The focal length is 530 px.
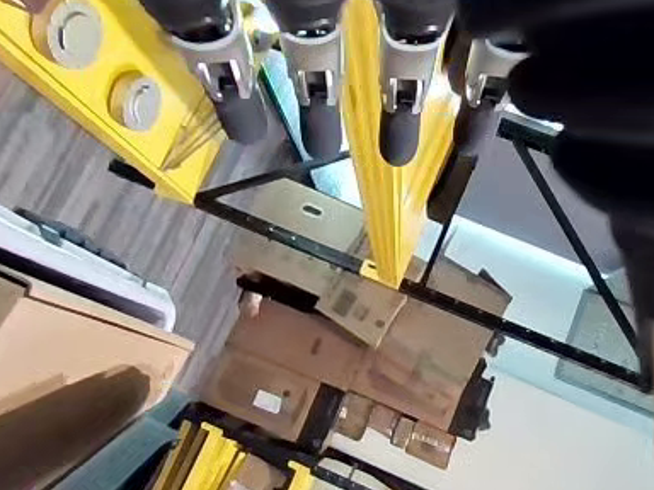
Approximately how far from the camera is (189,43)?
129 mm

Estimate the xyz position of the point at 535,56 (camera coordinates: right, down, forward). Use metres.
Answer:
(0.027, -0.024, 0.068)

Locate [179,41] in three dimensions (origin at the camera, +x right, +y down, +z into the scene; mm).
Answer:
(-34, -47, 131)

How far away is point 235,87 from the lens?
15.6 centimetres

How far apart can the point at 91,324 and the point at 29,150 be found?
71.3cm

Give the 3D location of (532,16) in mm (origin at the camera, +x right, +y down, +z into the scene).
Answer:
(24, -27, 63)

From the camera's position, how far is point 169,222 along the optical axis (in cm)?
147.4

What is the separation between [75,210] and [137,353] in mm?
763

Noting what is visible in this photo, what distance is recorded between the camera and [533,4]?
0.062 m

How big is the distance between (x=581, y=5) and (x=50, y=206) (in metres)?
1.165

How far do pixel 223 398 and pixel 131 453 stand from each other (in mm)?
1765

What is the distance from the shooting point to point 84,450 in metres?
0.459

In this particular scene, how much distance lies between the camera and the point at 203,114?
799mm

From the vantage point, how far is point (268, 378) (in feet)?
6.845

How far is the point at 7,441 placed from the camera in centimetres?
36.8

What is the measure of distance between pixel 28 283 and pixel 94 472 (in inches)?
5.44

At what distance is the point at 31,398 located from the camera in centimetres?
37.5

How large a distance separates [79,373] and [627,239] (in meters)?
0.422
